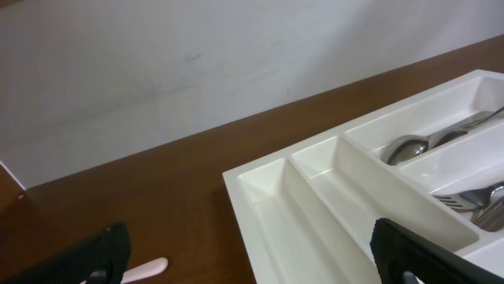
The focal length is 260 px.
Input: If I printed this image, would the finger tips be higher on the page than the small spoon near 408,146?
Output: no
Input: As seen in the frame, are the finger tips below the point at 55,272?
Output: no
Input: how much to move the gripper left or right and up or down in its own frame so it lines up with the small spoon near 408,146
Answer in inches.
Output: 8.5 inches to the right, 3.4 inches down
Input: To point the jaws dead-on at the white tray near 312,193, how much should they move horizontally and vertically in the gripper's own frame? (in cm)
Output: 6.8 centimeters to the right, 10.8 centimeters down
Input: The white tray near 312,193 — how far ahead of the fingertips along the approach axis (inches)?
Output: 6.5 inches
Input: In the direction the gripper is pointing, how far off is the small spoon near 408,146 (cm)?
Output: 24.3 centimeters
